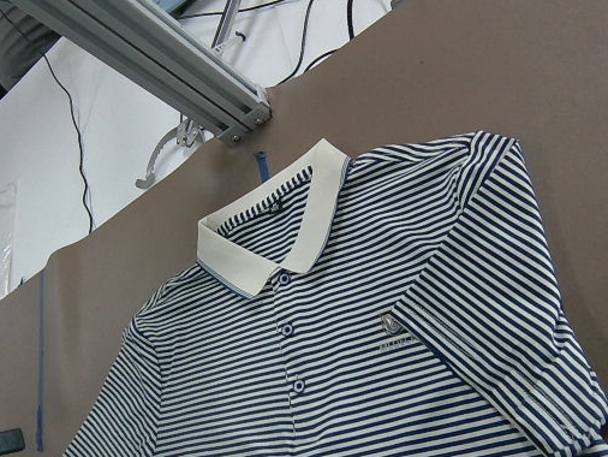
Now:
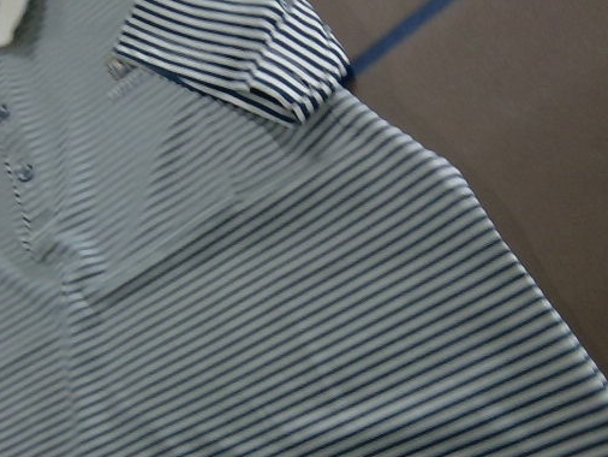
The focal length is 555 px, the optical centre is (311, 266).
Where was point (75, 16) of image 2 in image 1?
[360, 265]
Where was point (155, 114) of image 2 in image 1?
[418, 381]
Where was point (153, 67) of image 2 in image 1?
[423, 340]
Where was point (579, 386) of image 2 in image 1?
out of view
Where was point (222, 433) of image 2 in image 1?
out of view
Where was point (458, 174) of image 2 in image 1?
out of view
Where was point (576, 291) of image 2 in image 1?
out of view
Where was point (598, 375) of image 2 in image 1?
out of view
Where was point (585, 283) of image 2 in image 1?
out of view
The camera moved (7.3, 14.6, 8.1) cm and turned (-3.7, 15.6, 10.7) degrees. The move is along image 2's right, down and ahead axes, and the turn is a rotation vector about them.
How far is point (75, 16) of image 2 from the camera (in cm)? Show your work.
Match in image 1: (360, 265)
Lens distortion: small
Corrected for the turn = (360, 265) rotated by (3.7, -15.6, -10.7) degrees = (204, 234)
Shift in y = 234 − 16 = 218 px
Pixels from centre = 234 − 266 = -32 px
Depth = (focal length × move down − pixels from centre × move ahead) / shift = (555 × 14.6 − (-32) × 8.1) / 218 = (8103 − (-259.2)) / 218 = 8362.2 / 218 = 38.4 cm
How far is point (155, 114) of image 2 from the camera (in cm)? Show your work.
Match in image 1: (418, 381)
Lens distortion: small
Corrected for the turn = (418, 381) rotated by (3.7, -15.6, -10.7) degrees = (282, 335)
Shift in y = 335 − 114 = 221 px
Pixels from centre = 335 − 266 = 69 px
Depth = (focal length × move down − pixels from centre × move ahead) / shift = (555 × 14.6 − 69 × 8.1) / 221 = (8103 − 558.9) / 221 = 7544.1 / 221 = 34.1 cm
